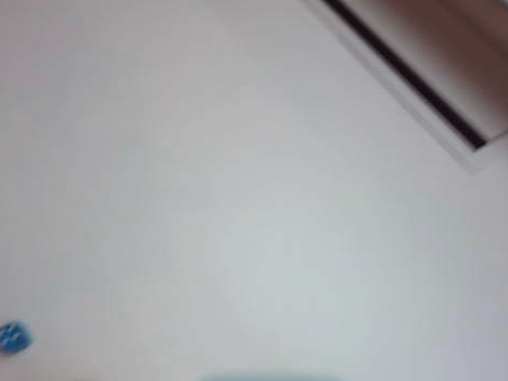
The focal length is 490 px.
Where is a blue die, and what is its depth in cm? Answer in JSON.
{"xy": [12, 338], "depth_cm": 23.4}
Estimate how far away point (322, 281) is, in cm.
27.6
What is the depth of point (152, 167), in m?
0.300
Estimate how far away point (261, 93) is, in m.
0.335
